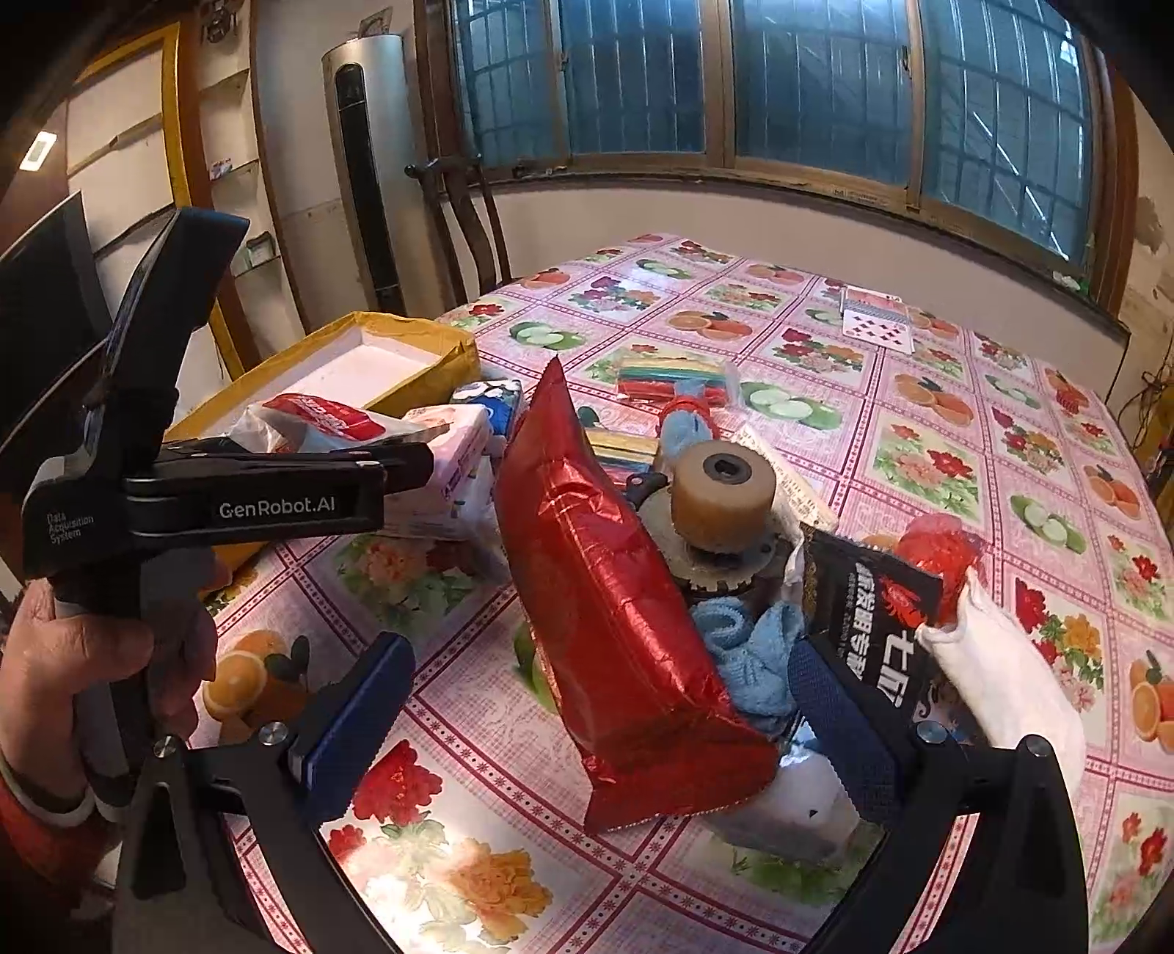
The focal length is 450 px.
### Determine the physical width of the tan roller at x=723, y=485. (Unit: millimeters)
Around 32 mm, I'd say.

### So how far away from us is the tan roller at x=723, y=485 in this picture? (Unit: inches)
Its depth is about 5.2 in.

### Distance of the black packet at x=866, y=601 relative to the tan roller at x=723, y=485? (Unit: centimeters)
Roughly 6.7 cm.

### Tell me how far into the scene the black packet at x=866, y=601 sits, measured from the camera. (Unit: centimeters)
Approximately 13.3 cm.

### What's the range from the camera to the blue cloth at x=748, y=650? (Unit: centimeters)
About 14.3 cm.

